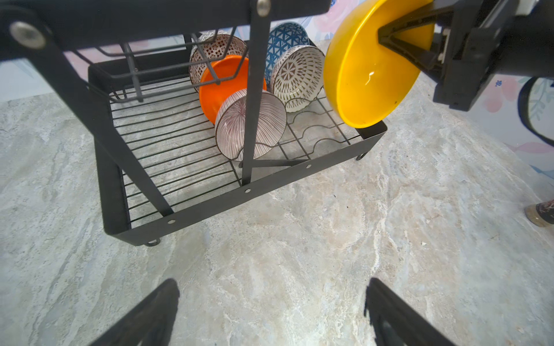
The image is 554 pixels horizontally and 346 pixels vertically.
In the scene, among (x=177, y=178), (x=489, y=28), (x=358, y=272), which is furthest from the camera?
(x=177, y=178)

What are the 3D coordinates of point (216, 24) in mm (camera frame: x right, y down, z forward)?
(-28, -72, 97)

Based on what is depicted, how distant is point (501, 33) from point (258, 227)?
0.936 feet

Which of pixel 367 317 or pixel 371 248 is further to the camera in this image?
pixel 371 248

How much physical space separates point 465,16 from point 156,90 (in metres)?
0.438

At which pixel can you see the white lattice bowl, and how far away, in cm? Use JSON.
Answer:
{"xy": [297, 77], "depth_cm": 39.5}

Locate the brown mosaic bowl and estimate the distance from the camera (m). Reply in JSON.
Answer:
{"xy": [215, 51], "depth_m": 0.300}

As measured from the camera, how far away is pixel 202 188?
308 millimetres

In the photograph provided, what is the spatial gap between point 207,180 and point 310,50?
10.76 inches

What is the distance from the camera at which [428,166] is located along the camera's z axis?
393mm

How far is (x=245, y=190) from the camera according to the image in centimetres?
25.4

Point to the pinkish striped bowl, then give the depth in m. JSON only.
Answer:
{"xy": [231, 125], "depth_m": 0.310}

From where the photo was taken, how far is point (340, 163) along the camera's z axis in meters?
0.369

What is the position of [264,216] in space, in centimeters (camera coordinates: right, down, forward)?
(-1.4, 5.8, 30.1)

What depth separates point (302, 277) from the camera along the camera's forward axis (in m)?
0.269

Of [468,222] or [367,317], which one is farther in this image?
[468,222]

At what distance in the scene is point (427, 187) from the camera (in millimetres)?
368

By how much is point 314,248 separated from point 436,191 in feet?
0.887

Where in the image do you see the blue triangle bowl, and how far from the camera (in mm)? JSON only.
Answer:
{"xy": [284, 37], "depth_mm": 350}

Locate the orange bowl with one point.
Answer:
(227, 95)

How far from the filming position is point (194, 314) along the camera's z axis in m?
0.235

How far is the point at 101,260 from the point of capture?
0.248 metres
